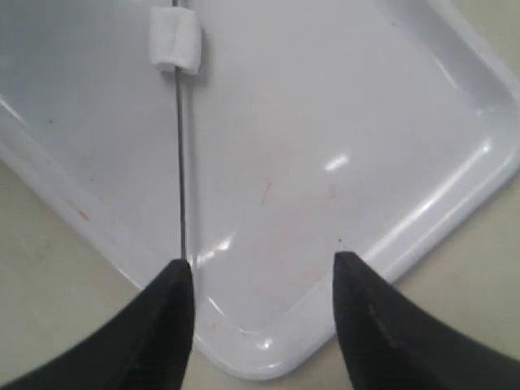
1. Gripper pointing at the tray at [353, 123] with under 3cm of offset from its axis?
[a] No
[b] Yes
[a]
2. Tell me the distance from the viewpoint to the tray at [353, 123].
[a] 56cm
[b] 32cm
[c] 19cm
[d] 95cm
[c]
